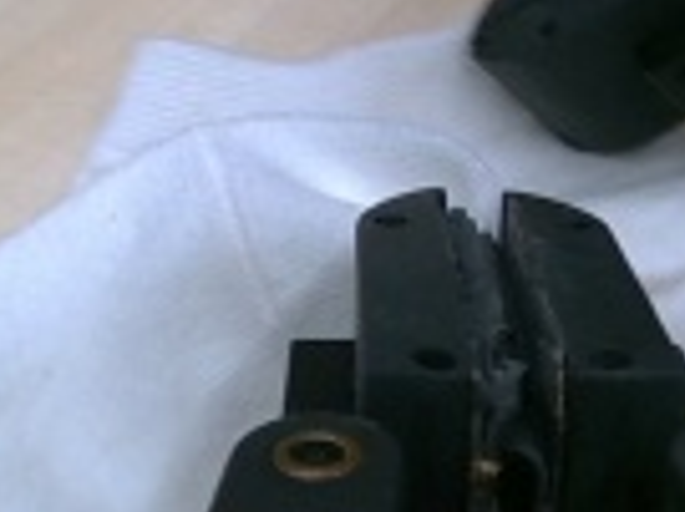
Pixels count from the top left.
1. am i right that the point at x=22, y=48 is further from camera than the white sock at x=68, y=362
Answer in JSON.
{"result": true}
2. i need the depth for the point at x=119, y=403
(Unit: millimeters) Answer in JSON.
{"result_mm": 98}
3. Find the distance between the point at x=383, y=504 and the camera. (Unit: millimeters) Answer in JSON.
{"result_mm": 65}
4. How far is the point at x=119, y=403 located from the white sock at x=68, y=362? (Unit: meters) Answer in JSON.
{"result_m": 0.006}
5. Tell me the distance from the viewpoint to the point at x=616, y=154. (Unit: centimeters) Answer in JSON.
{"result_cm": 13.8}
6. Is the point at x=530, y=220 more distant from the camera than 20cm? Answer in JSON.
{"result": false}
